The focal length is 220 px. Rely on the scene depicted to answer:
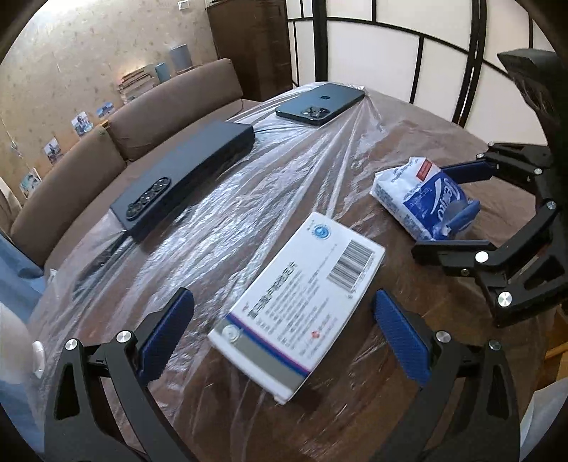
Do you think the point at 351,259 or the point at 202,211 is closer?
the point at 351,259

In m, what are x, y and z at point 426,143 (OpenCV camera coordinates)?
(0.159, -0.097, 0.187)

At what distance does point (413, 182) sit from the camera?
124 mm

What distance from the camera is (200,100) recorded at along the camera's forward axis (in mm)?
1140

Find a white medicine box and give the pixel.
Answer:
[298, 312]

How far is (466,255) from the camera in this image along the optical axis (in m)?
0.080

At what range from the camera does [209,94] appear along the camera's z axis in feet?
3.815

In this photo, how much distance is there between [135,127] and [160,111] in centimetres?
17.8

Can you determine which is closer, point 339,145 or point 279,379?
point 279,379

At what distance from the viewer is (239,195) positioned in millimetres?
161

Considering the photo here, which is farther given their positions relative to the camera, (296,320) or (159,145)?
(159,145)

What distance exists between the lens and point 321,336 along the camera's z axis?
8.7 centimetres

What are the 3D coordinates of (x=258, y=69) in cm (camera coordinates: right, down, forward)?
(-16.8, -114.8, 122.4)

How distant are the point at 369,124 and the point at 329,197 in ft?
0.424

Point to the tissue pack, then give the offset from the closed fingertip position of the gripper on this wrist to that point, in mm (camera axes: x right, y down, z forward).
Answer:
(415, 199), offset (85, -55, -11)

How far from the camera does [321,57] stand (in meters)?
0.783

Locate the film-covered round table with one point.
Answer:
(219, 227)

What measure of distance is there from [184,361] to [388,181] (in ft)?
0.550

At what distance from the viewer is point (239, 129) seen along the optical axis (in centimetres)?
19.4

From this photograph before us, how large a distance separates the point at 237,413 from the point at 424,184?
0.174 metres
